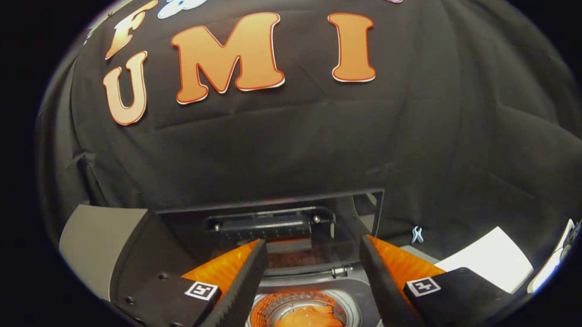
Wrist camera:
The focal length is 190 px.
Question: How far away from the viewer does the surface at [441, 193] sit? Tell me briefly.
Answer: Somewhere near 84.8 centimetres.

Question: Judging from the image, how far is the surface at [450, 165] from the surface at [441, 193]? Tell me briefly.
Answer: ~21.2 centimetres

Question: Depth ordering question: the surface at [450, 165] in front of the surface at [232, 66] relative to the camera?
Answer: nope

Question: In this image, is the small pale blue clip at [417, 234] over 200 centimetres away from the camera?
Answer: nope

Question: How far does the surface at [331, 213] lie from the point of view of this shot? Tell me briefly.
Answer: 28.4 centimetres from the camera.

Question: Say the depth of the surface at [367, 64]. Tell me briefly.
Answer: Somewhere near 56.4 centimetres.

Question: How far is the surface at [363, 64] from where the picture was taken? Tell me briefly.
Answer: The camera is 56.4 centimetres from the surface at [363, 64].

